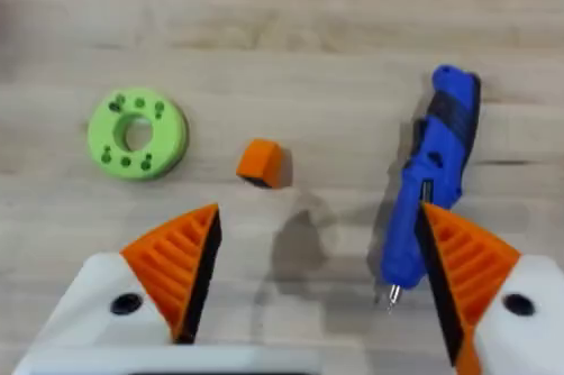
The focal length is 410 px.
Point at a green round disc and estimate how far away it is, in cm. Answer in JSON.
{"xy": [132, 103], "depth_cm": 38.4}
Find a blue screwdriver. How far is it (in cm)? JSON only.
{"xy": [444, 131], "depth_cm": 35.5}
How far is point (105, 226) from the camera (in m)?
0.395
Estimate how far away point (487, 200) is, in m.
0.385
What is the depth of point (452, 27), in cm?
40.4
